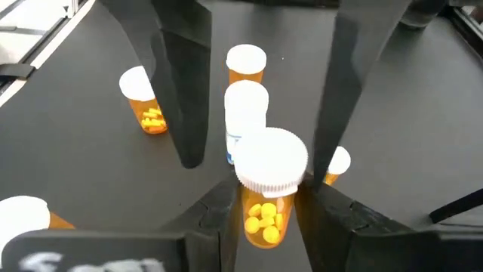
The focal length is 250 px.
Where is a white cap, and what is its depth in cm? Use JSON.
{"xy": [245, 56], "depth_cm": 28.1}
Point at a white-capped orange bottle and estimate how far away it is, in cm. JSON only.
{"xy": [270, 150], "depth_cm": 8.5}
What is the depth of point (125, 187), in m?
0.25
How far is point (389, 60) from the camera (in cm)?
39.6
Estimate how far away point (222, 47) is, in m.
0.40
